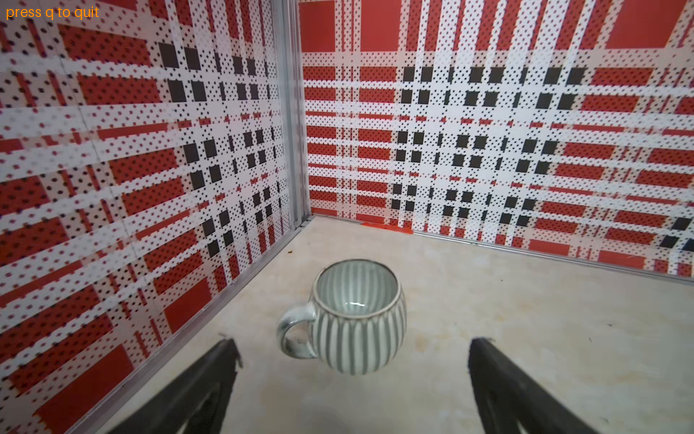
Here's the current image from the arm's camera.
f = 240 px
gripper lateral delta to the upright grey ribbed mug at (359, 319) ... right by 7 mm
